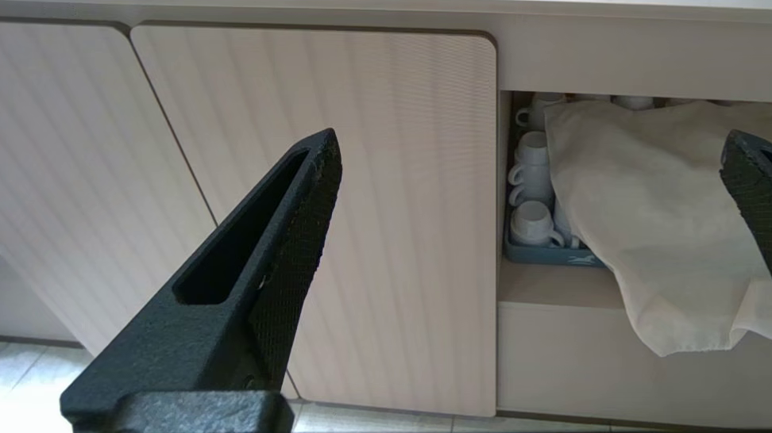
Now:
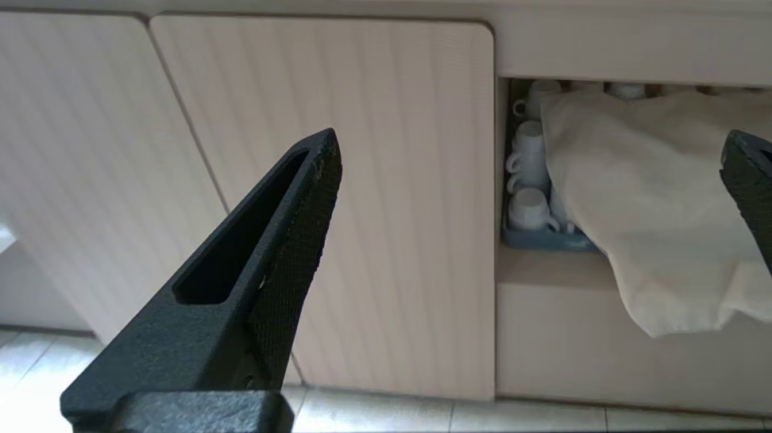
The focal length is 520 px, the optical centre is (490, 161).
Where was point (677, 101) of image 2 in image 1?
[687, 111]
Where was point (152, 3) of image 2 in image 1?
[132, 12]
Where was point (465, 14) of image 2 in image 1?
[466, 25]
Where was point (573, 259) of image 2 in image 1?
[578, 276]
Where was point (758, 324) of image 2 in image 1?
[770, 344]
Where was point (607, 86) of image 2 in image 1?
[613, 97]
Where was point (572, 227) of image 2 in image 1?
[576, 242]
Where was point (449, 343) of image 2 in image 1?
[448, 361]
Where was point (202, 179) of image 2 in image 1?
[190, 194]
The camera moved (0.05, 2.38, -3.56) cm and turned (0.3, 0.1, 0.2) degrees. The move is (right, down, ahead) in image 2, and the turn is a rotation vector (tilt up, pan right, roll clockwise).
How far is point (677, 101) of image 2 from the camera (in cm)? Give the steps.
Match in image 1: (687, 111)
Lens distortion: small
Without the rotation = (687, 111) rotated by (-0.3, -0.1, -0.2) degrees = (686, 113)
Shift in y = 113 - 101 = 12 px
Pixels from centre = 113 - 161 = -48 px
Depth = (focal length * move down - pixels from centre * move ahead) / shift = (520 * 2.38 - (-48) * (-3.56)) / 12 = (1237.6 - 170.88) / 12 = 1066.72 / 12 = 88.9 cm
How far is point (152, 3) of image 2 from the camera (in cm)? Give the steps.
Match in image 1: (132, 12)
Lens distortion: small
Without the rotation = (132, 12) rotated by (-0.3, -0.1, -0.2) degrees = (131, 16)
Shift in x = 131 - 152 = -21 px
Pixels from centre = 131 - 490 = -359 px
Depth = (focal length * move right - pixels from centre * move ahead) / shift = (520 * 0.05 - (-359) * (-3.56)) / (-21) = (26 - 1278.04) / (-21) = -1252.04 / (-21) = 59.6 cm
